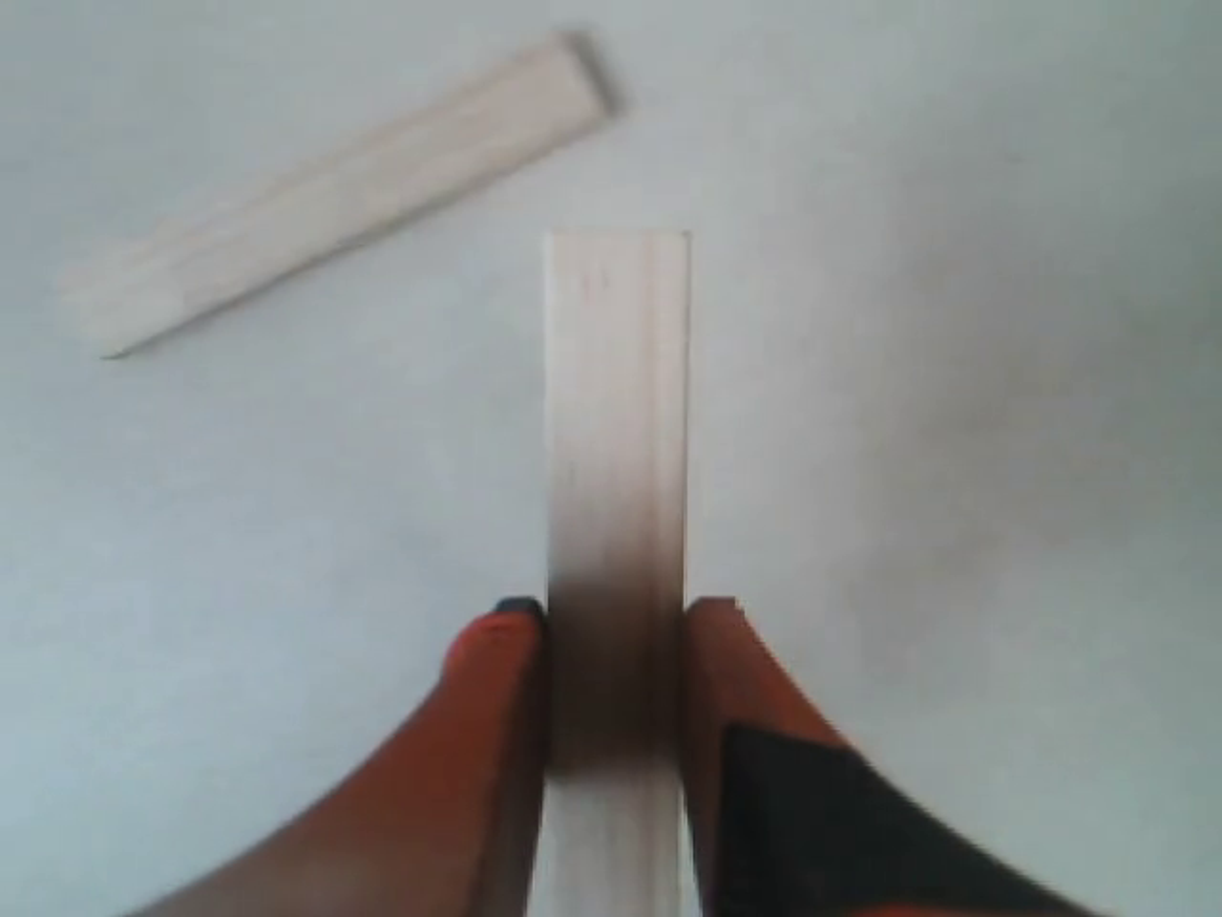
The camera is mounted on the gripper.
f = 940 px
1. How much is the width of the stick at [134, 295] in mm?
approx. 16 mm
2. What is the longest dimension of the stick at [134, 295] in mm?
approx. 109 mm
